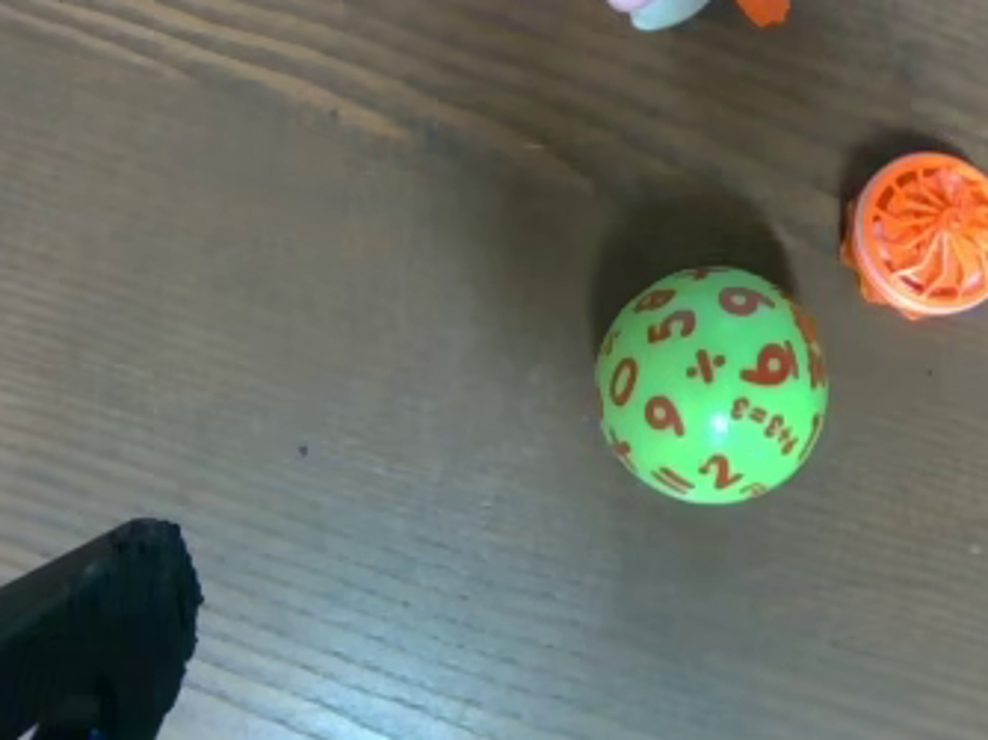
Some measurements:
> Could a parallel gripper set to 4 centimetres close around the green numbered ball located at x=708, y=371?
No
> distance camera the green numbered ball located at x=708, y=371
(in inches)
Maybe 9.7 inches.
